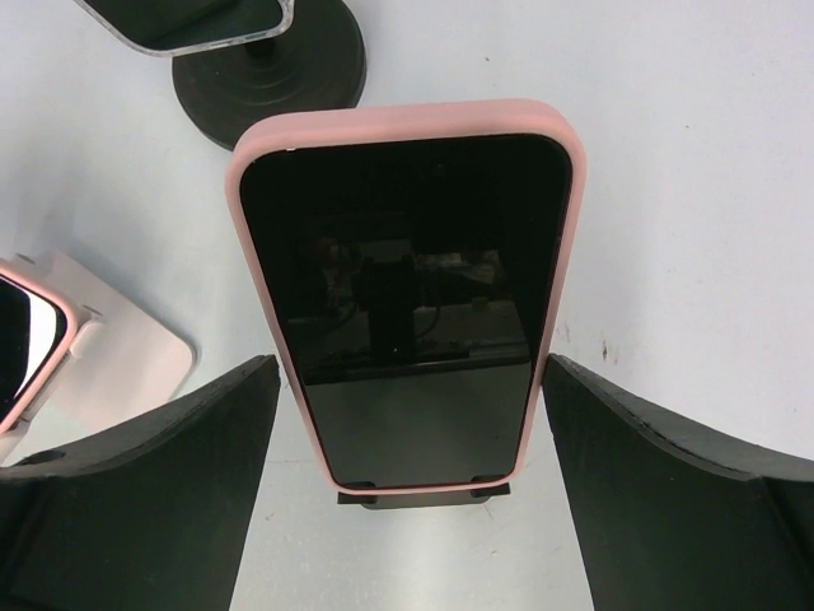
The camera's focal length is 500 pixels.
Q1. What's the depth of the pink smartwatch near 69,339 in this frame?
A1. 0.190 metres

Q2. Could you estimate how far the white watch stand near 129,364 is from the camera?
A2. 0.266 metres

